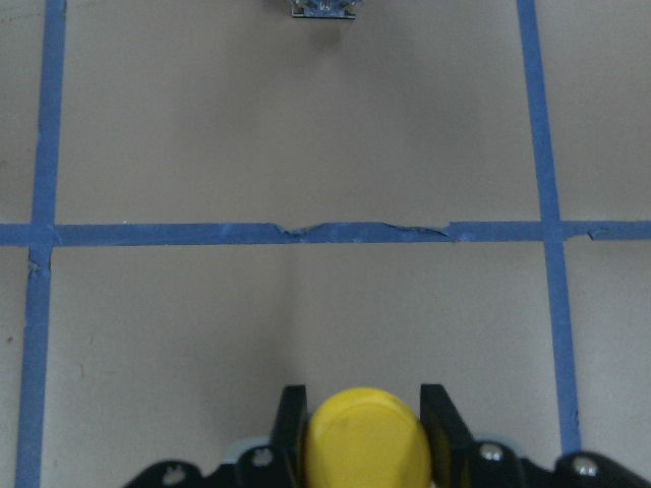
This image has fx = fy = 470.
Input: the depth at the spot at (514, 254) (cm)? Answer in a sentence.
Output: Relative to the camera, the spot at (514, 254) sits at a depth of 23 centimetres.
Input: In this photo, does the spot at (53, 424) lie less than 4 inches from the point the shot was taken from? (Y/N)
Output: N
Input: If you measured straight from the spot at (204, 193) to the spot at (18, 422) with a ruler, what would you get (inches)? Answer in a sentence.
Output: The Euclidean distance from the spot at (204, 193) to the spot at (18, 422) measures 5 inches.
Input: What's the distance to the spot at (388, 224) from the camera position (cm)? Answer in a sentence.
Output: From the viewpoint of this photo, the spot at (388, 224) is 22 centimetres away.
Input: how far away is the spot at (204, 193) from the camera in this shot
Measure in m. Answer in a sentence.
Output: Seen from the camera, the spot at (204, 193) lies at a depth of 0.22 metres.
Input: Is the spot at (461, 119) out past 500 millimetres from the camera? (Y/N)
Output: N
